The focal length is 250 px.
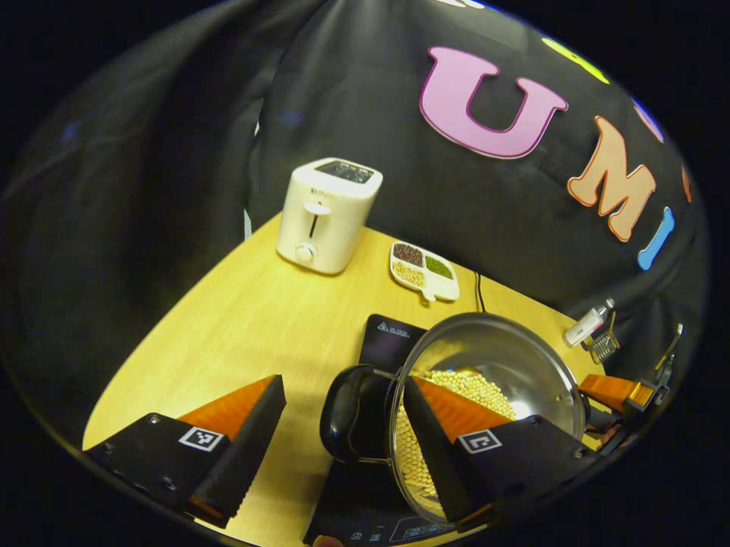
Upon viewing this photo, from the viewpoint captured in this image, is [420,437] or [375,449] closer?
[420,437]

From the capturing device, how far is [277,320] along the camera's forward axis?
29.2 cm

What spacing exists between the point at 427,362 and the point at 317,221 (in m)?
0.253

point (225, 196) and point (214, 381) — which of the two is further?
point (225, 196)

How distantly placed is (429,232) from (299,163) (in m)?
0.361

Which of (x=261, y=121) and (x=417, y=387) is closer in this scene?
(x=417, y=387)

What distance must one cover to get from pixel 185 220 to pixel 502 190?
0.735 metres

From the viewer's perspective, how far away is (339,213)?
1.063 feet

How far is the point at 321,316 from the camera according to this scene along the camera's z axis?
324 mm

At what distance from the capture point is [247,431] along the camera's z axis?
6.9 centimetres

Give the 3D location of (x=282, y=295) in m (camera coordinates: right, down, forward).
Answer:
(-0.117, 0.035, 0.329)

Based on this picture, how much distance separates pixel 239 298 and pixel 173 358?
13.2 cm

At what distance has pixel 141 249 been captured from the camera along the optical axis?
1.181ft

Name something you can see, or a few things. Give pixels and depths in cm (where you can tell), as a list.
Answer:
- bare desk (224, 335): 24.4 cm
- pot (506, 364): 24.7 cm
- white toaster (327, 213): 32.3 cm
- black induction cooktop (388, 346): 26.3 cm
- small bottle (585, 325)

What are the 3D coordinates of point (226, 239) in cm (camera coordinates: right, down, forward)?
(-38.7, -11.1, 60.0)

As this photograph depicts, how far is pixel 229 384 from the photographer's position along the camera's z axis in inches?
7.91

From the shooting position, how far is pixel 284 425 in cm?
18.8

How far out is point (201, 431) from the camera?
5.6 centimetres
